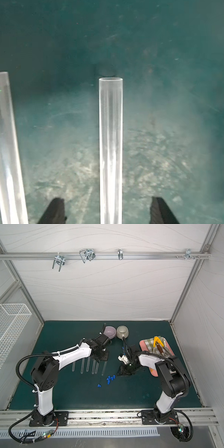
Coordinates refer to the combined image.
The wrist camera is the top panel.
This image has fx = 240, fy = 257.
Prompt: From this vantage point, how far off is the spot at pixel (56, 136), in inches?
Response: 6.1

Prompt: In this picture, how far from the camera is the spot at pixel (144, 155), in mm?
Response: 168

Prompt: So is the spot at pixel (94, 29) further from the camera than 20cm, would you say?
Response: No.

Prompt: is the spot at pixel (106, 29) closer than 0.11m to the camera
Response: No.

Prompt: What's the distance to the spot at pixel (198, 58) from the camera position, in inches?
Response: 6.3

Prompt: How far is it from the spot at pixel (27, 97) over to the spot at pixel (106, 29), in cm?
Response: 6.4

